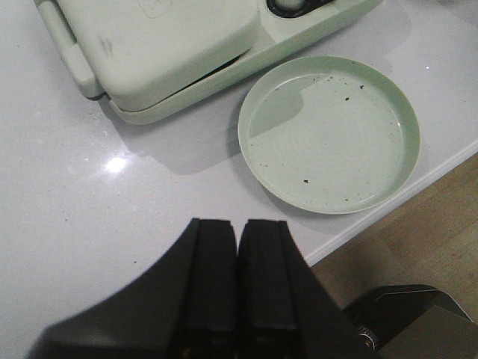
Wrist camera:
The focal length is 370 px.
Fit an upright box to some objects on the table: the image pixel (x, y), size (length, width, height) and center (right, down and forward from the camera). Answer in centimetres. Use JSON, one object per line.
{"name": "light green plate", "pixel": [322, 134], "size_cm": [17.9, 17.5, 1.7], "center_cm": [9.3, -5.2, 38.9]}

